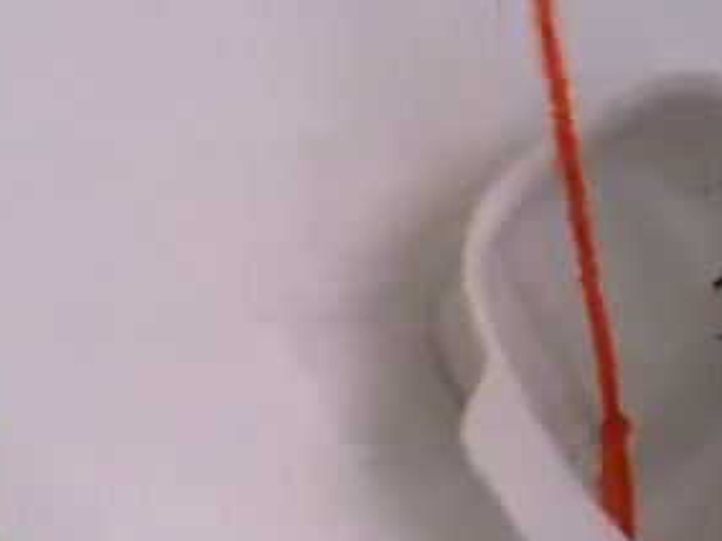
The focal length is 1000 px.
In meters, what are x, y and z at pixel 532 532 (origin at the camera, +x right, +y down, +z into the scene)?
(0.043, 0.066, 0.250)

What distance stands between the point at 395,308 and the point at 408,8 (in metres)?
0.119

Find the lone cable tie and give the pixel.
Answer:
(578, 240)

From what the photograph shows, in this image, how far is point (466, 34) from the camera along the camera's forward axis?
37.8 cm

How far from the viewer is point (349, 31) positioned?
345 millimetres

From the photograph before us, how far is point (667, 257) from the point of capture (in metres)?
0.386

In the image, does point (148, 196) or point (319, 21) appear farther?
point (319, 21)

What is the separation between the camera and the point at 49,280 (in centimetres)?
24.8

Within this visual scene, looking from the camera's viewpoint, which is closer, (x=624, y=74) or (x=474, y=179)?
(x=474, y=179)

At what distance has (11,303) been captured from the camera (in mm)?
240

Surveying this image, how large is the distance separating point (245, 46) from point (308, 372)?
107 millimetres

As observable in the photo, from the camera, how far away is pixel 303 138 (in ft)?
1.033

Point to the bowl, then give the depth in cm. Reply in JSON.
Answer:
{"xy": [524, 453], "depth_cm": 25.7}

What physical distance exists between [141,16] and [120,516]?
0.150 meters

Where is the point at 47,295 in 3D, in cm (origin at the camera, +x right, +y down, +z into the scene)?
(-8.0, 0.6, 24.6)

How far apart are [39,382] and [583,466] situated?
17.6 centimetres

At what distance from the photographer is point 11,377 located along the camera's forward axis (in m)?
0.233

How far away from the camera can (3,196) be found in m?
0.251

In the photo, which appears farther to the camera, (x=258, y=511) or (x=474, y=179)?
(x=474, y=179)
